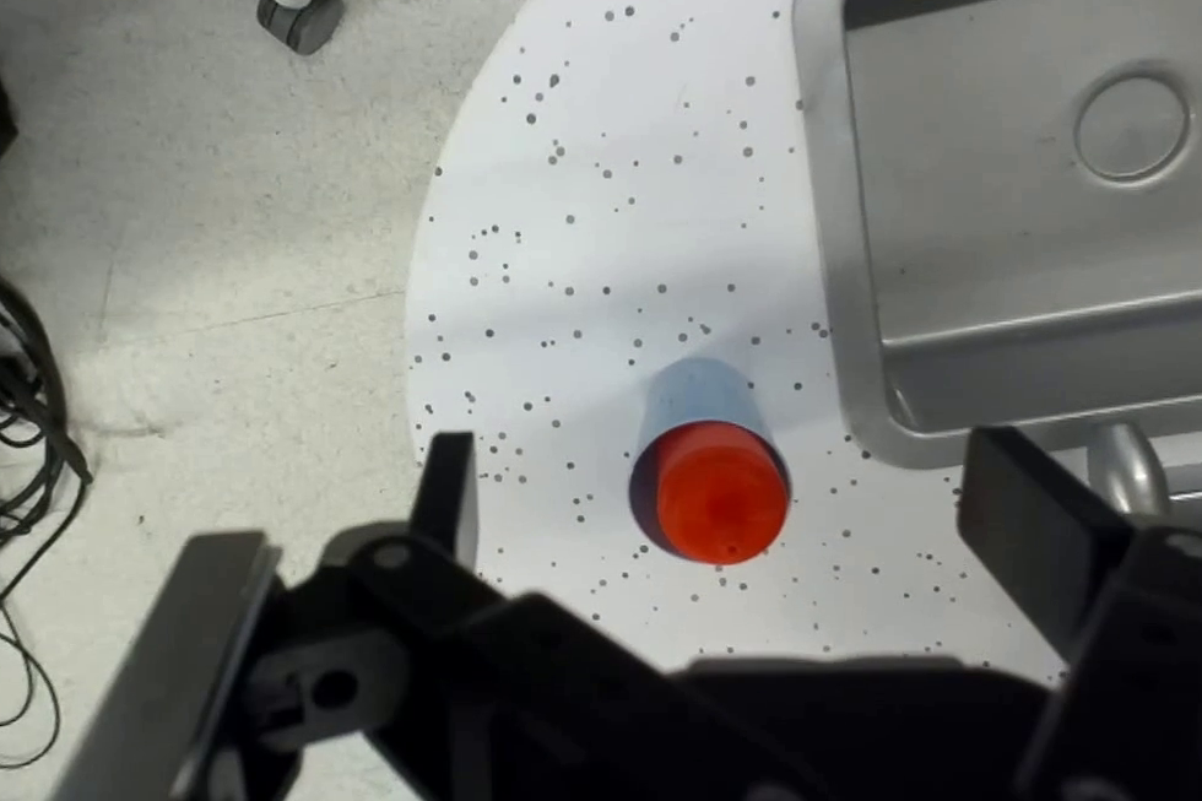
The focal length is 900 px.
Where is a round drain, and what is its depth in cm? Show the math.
Location: (1135, 118)
Endpoints: (1105, 88), (1158, 168)
Apparent size = √((1158 - 1105)² + (168 - 88)²) = 96 px
Physical size ≈ 3.7 cm
Distance = focal length · physical size / apparent size = 900 · 3.7 / 96 = 34.7 cm
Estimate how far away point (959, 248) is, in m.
0.354
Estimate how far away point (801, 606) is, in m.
0.336
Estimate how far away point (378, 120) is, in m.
0.846
